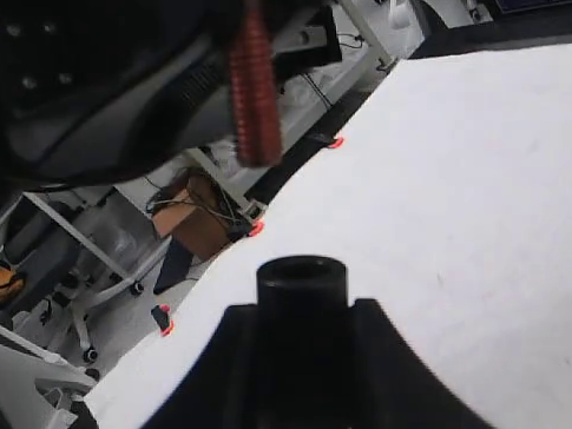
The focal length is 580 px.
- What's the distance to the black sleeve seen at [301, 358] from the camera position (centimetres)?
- About 10.8 cm.
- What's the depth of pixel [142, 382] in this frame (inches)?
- Close to 24.8 in.
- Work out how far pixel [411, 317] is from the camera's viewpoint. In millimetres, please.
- The camera is 435 mm from pixel [411, 317].
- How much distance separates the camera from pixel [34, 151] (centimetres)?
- Around 14.2 cm.
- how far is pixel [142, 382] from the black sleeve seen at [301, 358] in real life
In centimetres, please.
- Estimated: 56.6 cm.
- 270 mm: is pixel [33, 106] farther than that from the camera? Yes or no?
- No
